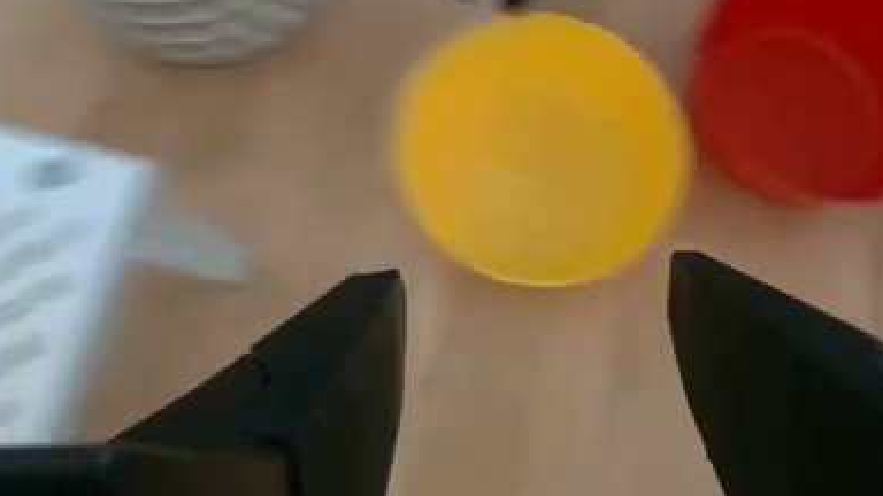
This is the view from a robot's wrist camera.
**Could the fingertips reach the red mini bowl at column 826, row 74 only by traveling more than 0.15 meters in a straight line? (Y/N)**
Y.

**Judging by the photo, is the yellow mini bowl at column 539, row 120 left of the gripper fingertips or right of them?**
Right.

